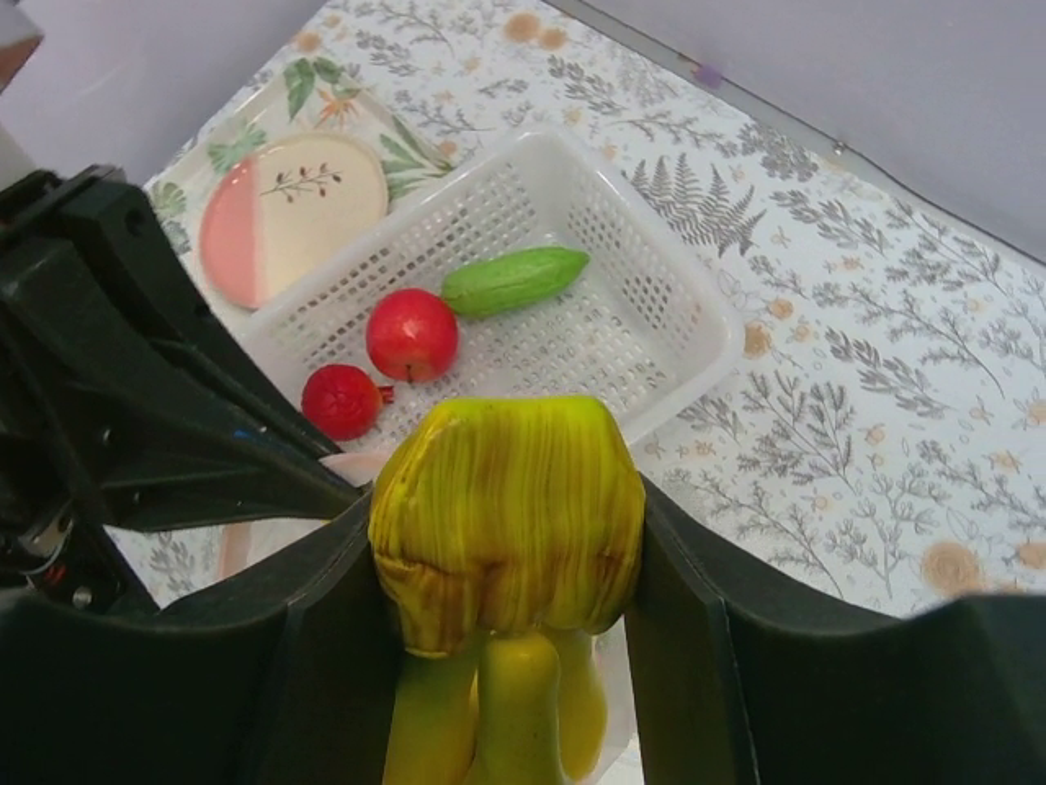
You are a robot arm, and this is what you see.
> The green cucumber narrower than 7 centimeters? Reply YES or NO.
YES
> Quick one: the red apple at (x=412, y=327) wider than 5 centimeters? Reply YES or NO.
YES
